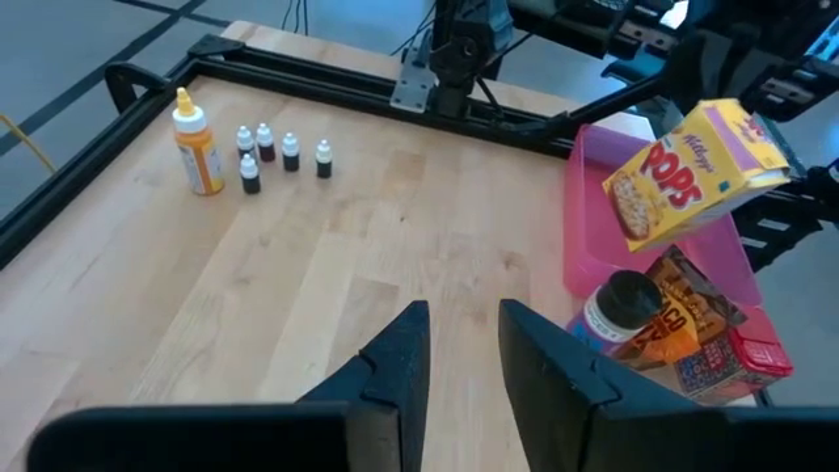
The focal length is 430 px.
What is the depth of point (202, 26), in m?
2.259
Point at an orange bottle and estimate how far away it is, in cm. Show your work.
Position in the image: (193, 135)
Opposite edges: (178, 90), (212, 193)
Apparent size = √((212 − 178)² + (193 − 90)²) = 108 px
True size ≈ 11.2 cm
Depth = focal length × true size / apparent size = 430 × 11.2 / 108 = 44.6 cm
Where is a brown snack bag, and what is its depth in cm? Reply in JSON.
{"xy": [698, 315], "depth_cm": 35.0}
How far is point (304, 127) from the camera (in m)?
0.569
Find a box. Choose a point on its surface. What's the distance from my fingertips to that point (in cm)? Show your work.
Where the fingertips would meet: pixel (462, 314), depth ≈ 11.0 cm
Box: pixel (715, 163), depth ≈ 28.1 cm
Ahead = object depth − fingertip depth = 28.1 − 11.0 = 17.1 cm
Right of the fingertips ≈ 18.5 cm
Down from the fingertips ≈ -7.1 cm
Total distance = √(ahead² + right² + down²) = √(17.1² + 18.5² + (-7.1)²) = 26.2 cm
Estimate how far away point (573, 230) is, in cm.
48.1
